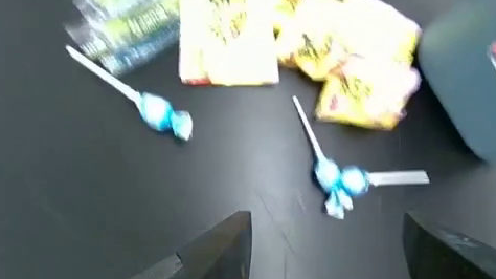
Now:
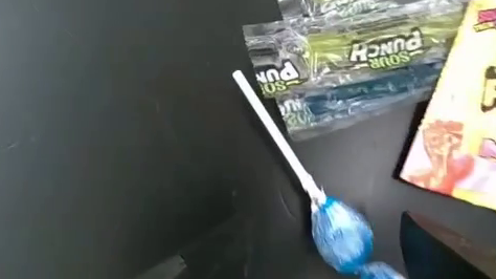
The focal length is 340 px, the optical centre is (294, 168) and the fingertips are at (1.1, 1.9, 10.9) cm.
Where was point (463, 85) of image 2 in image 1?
[192, 26]
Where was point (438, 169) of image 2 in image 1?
[199, 71]
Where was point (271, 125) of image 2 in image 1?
[99, 70]
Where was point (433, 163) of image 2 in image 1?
[194, 68]
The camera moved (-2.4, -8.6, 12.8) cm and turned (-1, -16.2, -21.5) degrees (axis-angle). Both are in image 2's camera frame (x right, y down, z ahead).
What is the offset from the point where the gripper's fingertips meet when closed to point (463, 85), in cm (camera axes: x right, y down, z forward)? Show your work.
Match in image 1: (192, 26)
Lens distortion: small
With the camera's turn undone = (192, 26) rotated by (1, 16.2, 21.5) degrees = (347, 13)
Parallax in x = 347 − 463 = -116 px
Pixels from centre = 347 − 294 = 53 px
Depth = (focal length × move right − pixels from centre × move ahead) ÷ parallax = (340 × (-2.4) − 53 × 12.8) ÷ (-116) = (-816 − 678.4) ÷ (-116) = -1494.4 ÷ (-116) = 12.9 cm
Right of the camera = (x − centre x) × depth ÷ focal length = (463 − 294) × 12.9 ÷ 340 = 6.4 cm
Down from the camera = (y − centre y) × depth ÷ focal length = (85 − 168) × 12.9 ÷ 340 = -3.1 cm
From the fingertips = (right, down, depth) − fingertips = (6.4, -3.1, 12.9) − (1.1, 1.9, 10.9) = (5.3, -5.0, 2.0) cm
Between the fingers? no
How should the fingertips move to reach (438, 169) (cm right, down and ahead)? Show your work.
Match in image 1: (199, 71)
Lens distortion: small
With the camera's turn undone = (199, 71) rotated by (1, 16.2, 21.5) degrees = (337, 57)
Parallax in y = 57 − 169 = -112 px
Pixels from centre = 57 − 168 = -111 px
Depth = (focal length × move down − pixels from centre × move ahead) ÷ parallax = (340 × (-8.6) − (-111) × 12.8) ÷ (-112) = (-2924 − (-1420.8)) ÷ (-112) = -1503.2 ÷ (-112) = 13.4 cm
Right of the camera = (x − centre x) × depth ÷ focal length = (438 − 294) × 13.4 ÷ 340 = 5.7 cm
Down from the camera = (y − centre y) × depth ÷ focal length = (169 − 168) × 13.4 ÷ 340 = 0.0 cm
From the fingertips = (right, down, depth) − fingertips = (5.7, 0.0, 13.4) − (1.1, 1.9, 10.9) = (4.6, -1.9, 2.5) cm
Between the fingers? no
